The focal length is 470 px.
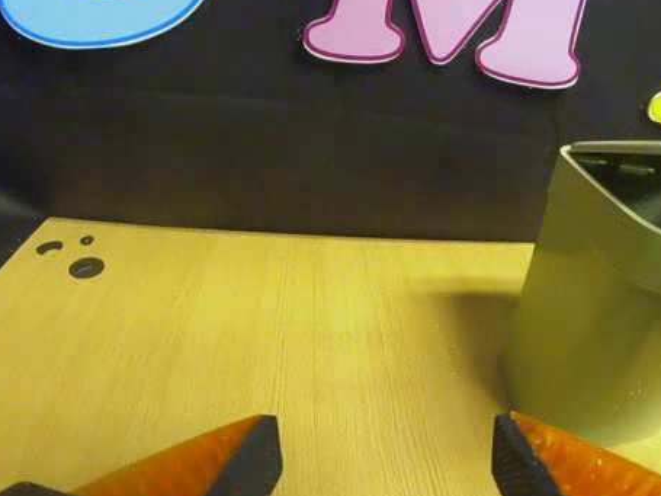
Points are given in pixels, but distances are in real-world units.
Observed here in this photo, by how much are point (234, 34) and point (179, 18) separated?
0.07m

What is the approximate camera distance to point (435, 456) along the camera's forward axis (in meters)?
0.39

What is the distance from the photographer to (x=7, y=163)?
54.0 cm

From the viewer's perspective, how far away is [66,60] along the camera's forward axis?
0.44 m

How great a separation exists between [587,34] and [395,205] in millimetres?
362

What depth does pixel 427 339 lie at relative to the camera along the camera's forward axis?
1.754ft

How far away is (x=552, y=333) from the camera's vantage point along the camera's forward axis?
369mm

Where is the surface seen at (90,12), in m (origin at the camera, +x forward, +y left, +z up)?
(0.390, 0.266, 0.275)

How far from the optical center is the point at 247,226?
2.116 ft

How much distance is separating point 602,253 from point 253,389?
1.157ft

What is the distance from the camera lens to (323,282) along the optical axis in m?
0.62

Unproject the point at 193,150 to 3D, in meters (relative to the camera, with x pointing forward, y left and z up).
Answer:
(0.553, 0.173, 0.135)

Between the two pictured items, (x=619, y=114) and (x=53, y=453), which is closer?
(x=53, y=453)

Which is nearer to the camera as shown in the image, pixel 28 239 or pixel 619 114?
pixel 619 114

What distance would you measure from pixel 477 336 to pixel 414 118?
1.023 ft

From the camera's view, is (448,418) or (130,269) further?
(130,269)

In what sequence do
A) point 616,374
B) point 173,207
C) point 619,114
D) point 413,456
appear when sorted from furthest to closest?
point 173,207
point 619,114
point 413,456
point 616,374

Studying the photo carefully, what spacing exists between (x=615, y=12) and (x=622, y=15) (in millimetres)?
12

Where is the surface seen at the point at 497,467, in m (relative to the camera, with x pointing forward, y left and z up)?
(0.134, -0.054, -0.086)

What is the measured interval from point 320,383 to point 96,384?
23.5 centimetres

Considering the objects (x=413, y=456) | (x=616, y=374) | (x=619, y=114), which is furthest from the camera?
(x=619, y=114)

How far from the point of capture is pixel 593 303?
30.7 centimetres

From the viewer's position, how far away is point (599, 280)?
0.30m
